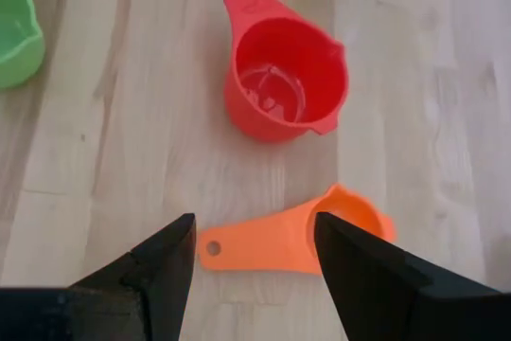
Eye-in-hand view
**Which direction, left or right, do you sweep the red cup to get it closer to the gripper, as the camera sees it?**
left

**To approach the red cup from its side facing toward the gripper, should you come in from the left or right, in the camera's view?**
left

